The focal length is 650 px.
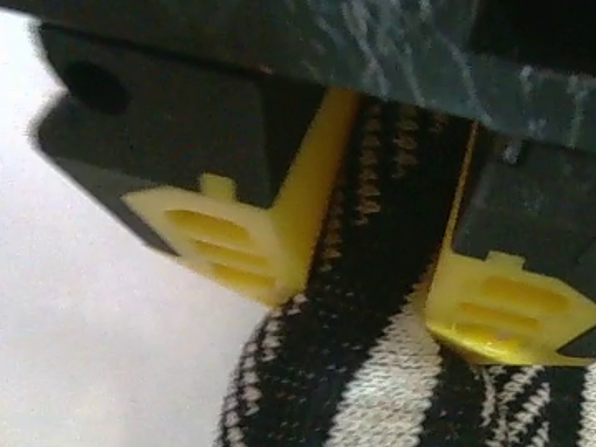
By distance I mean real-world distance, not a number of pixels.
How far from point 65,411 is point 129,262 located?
0.035 m

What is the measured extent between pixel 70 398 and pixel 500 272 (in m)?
0.106

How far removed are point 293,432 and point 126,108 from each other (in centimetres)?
5.2

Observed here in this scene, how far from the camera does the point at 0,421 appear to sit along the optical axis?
0.135m

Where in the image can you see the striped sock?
(512,442)

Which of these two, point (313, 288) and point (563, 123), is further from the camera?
point (313, 288)

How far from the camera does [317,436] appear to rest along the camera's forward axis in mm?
89

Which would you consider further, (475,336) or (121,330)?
(121,330)

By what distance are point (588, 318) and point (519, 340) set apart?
0.015 metres

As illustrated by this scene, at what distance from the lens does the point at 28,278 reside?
0.492 feet

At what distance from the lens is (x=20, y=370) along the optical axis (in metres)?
0.140

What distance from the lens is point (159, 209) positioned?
0.073 meters

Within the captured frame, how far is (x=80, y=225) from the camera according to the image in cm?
15.6

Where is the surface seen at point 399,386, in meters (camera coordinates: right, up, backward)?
(0.015, -0.023, -0.091)

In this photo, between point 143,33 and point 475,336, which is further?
point 475,336

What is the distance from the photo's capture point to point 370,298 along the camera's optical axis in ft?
0.311

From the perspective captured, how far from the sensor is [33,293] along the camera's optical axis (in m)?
0.148

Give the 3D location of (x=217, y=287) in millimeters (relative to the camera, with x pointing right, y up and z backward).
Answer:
(-17, -14, -147)
